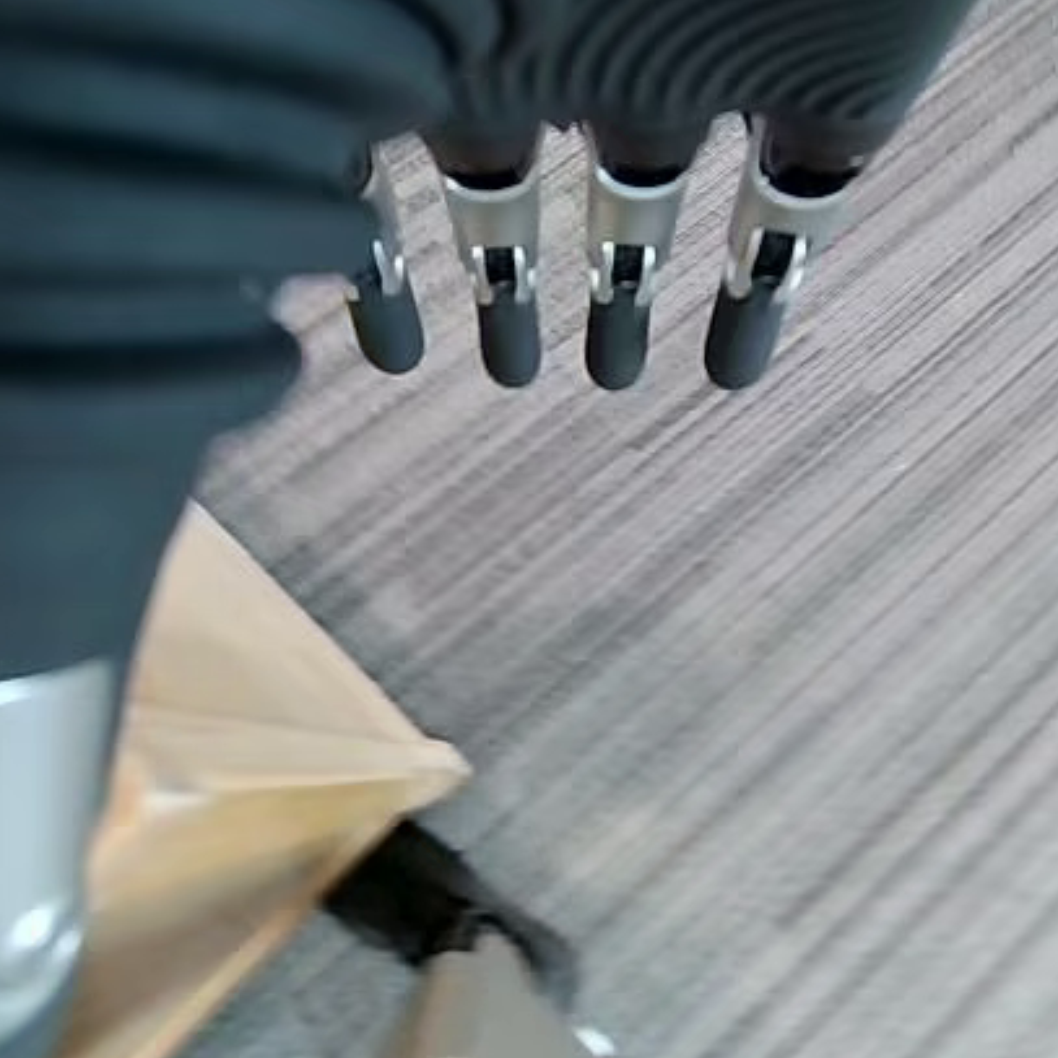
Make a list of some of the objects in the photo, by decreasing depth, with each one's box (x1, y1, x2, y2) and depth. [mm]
black plastic part: [325, 821, 577, 1011]; 534 mm
black plastic part: [476, 283, 541, 387]; 176 mm
black plastic part: [585, 286, 650, 390]; 171 mm
black plastic part: [348, 273, 424, 374]; 166 mm
black plastic part: [704, 281, 785, 390]; 156 mm

